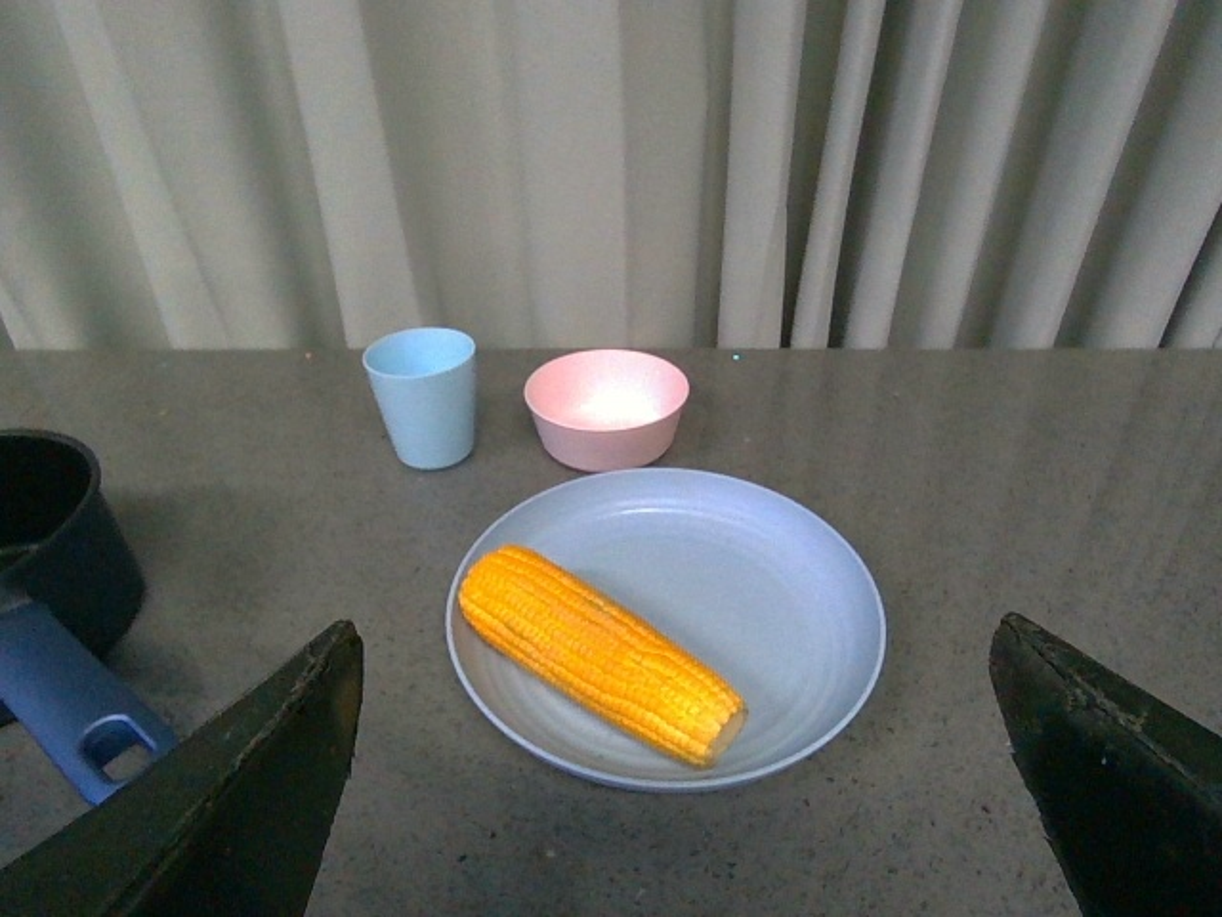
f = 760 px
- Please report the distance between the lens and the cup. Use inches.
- 20.3 inches
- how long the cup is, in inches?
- 4.0 inches
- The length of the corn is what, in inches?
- 6.1 inches
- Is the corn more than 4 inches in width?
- No
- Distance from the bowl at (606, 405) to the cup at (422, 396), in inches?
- 6.2 inches
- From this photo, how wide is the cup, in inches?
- 2.7 inches
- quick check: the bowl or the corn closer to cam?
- The corn
